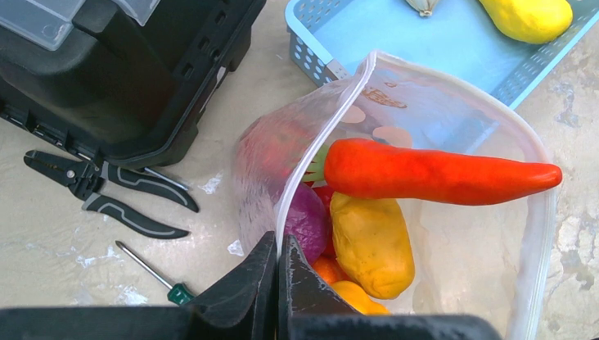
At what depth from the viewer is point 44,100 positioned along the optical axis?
0.18 metres

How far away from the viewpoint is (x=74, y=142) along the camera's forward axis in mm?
251

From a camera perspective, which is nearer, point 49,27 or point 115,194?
point 49,27

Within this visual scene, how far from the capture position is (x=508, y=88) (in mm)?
377

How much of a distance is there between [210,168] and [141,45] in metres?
0.19

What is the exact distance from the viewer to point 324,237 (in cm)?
26.4

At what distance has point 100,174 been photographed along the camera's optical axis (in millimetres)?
346

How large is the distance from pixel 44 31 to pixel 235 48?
145 mm

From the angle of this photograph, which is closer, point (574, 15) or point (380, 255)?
point (380, 255)

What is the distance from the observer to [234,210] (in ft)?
1.19

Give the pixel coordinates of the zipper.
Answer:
[333,118]

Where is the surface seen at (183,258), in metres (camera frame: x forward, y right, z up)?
(0.350, -0.116, -0.089)

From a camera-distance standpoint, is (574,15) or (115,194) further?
(574,15)

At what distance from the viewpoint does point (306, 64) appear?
1.218 feet

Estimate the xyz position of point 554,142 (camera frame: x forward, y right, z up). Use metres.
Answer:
(0.416, 0.302, 0.033)

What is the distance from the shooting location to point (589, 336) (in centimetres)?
38.0

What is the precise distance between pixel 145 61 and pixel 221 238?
203mm

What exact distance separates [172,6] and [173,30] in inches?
0.68
